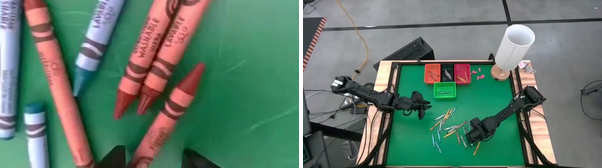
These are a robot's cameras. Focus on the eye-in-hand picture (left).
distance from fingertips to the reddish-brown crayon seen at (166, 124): 1.9 cm
